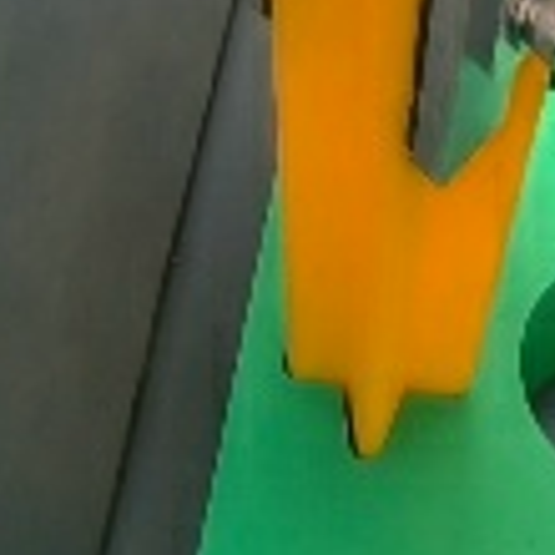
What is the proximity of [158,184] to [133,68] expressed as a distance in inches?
1.60

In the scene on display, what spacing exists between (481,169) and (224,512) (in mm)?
113

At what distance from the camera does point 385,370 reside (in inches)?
7.90

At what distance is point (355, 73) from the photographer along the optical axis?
14.5 cm

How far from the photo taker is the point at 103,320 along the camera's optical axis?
0.303 metres

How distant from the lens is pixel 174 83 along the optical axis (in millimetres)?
352

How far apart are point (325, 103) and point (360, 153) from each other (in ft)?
0.036

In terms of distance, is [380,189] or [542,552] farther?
[542,552]

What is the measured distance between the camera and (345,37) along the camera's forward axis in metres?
0.140

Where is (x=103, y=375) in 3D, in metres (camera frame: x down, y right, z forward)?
(0.027, -0.064, 0.298)

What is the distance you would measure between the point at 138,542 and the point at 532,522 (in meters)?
0.140

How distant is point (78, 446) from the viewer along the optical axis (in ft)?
0.939

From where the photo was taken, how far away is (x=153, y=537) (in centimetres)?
28.5

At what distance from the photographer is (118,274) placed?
1.024 feet

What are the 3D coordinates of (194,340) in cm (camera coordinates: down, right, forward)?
(1.8, -3.2, 31.7)

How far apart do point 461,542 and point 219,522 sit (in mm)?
68

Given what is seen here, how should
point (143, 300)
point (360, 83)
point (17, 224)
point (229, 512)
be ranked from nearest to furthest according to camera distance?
point (360, 83), point (229, 512), point (17, 224), point (143, 300)

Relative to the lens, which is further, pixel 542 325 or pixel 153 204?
pixel 153 204

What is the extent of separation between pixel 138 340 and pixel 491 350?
0.141 meters

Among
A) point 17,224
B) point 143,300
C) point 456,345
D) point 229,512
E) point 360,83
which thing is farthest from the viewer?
point 143,300

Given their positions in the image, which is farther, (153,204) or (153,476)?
(153,204)

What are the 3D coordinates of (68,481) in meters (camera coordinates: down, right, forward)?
(0.053, -0.072, 0.281)

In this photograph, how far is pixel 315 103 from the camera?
6.04 inches
